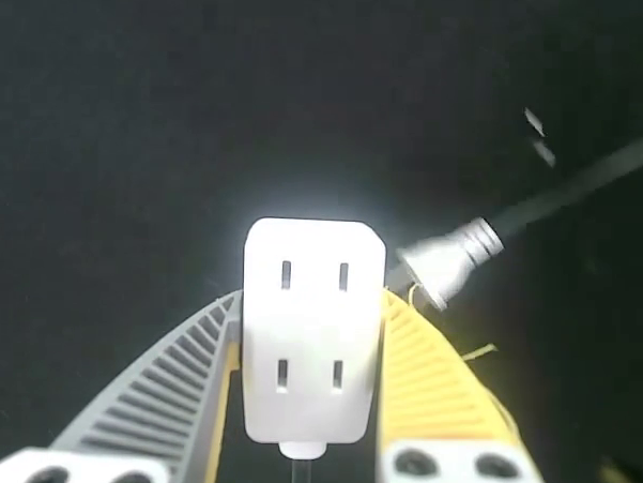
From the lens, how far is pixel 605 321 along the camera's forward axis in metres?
0.215

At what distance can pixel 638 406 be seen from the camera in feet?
0.756

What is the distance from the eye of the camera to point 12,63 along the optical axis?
6.96 inches

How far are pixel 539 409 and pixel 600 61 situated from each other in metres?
0.152

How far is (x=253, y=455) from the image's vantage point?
237 millimetres

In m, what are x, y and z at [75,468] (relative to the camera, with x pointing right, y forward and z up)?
(-0.035, 0.069, -0.032)

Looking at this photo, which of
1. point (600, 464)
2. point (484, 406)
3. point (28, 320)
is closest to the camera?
point (484, 406)

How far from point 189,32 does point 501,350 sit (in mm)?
183

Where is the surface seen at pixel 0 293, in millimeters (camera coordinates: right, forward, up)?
(-140, 210, -23)

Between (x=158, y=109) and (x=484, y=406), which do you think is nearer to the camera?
(x=484, y=406)

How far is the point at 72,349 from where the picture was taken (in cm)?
21.9

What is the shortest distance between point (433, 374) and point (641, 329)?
16.5 centimetres

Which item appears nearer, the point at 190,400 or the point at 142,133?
the point at 190,400

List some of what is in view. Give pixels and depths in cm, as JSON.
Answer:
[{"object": "outlet socket", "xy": [312, 342], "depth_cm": 11.8}]

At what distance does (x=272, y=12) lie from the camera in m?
0.171

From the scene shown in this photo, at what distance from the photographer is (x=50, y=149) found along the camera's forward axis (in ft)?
0.617

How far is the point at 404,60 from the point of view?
0.579ft

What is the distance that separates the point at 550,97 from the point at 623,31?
0.106 feet
